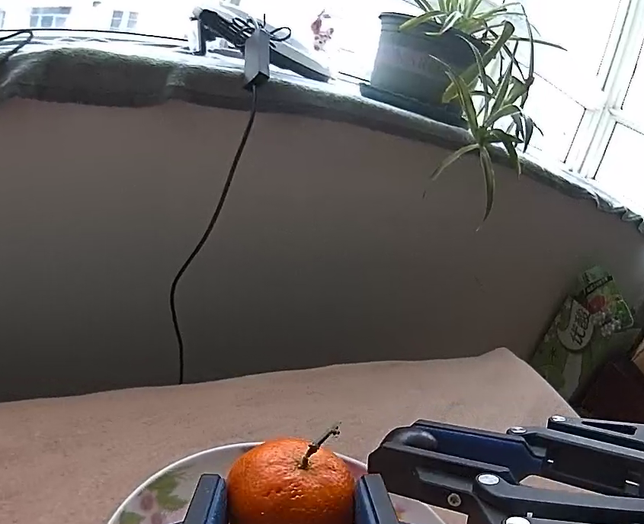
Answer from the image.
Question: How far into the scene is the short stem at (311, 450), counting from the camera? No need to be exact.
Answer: 11 centimetres

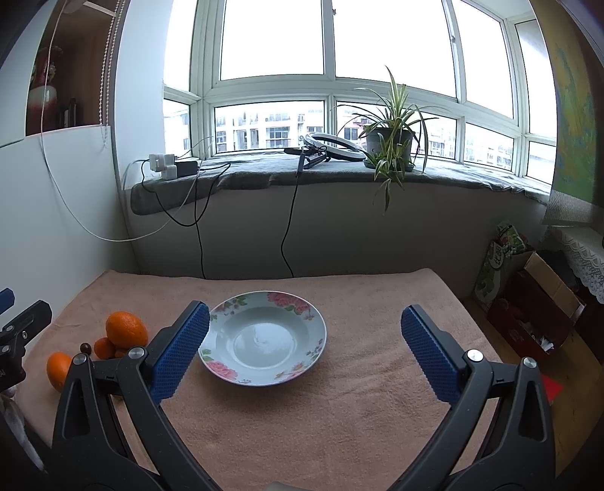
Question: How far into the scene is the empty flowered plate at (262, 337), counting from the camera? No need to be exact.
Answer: 31 centimetres

